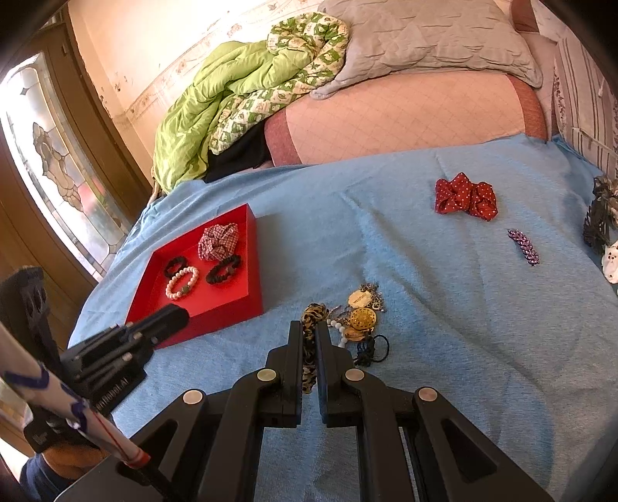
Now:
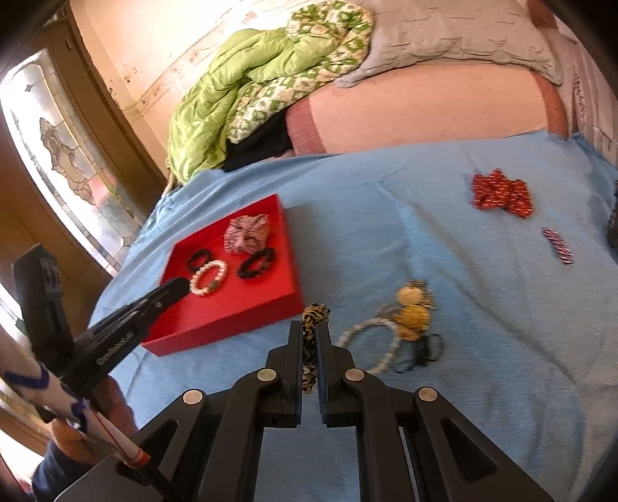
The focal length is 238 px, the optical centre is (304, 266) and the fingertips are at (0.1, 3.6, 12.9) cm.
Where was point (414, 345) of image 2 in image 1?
[359, 346]
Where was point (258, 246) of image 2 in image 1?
[226, 253]
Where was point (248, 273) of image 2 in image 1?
[216, 278]
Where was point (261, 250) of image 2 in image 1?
[229, 257]
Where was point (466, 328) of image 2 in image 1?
[415, 330]
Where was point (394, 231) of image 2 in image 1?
[353, 238]
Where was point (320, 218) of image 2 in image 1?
[285, 227]
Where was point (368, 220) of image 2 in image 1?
[330, 228]
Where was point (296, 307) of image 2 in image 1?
[256, 310]
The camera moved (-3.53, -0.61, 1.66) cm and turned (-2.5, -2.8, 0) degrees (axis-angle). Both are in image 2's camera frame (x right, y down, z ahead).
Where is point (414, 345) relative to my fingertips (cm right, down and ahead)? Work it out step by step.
In image 1: (359, 346)
Lens distortion: too large to triangulate
Depth by eye ~ 18.0 cm
Right of the camera ~ 9.4 cm
Down from the camera ~ 6.8 cm
Offset = (right, down, depth) - fingertips = (9.4, 6.8, 18.0) - (0.1, 3.6, 12.9) = (9.3, 3.2, 5.1) cm
Between the fingers? no
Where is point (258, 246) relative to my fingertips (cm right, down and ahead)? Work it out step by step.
In image 1: (226, 253)
Lens distortion: too large to triangulate
Depth by eye ~ 35.3 cm
Right of the camera ~ -7.0 cm
Down from the camera ~ -3.0 cm
Offset = (right, down, depth) - fingertips = (-7.0, -3.0, 35.3) - (0.1, 3.6, 12.9) = (-7.1, -6.6, 22.4) cm
Between the fingers? no
